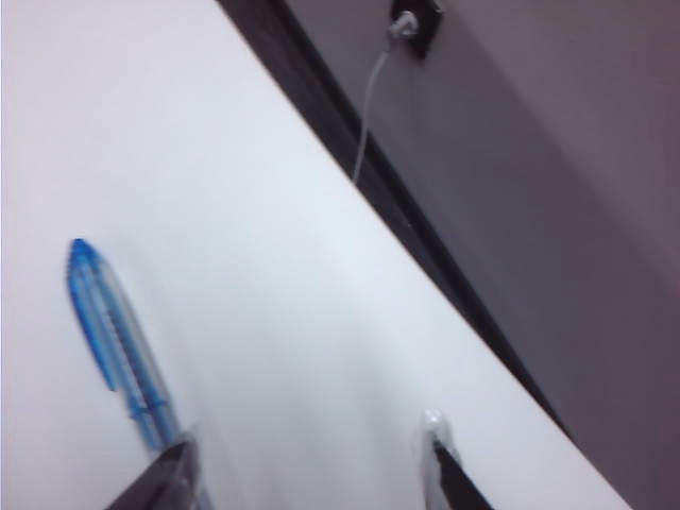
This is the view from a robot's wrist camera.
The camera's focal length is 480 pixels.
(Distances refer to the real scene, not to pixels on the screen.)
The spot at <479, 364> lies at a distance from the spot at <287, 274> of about 0.086 metres.
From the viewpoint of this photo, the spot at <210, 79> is 0.227 metres away.
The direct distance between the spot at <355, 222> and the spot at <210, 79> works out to 0.097 metres.
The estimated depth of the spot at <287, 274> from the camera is 0.199 metres.
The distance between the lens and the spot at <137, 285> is 0.189 metres.
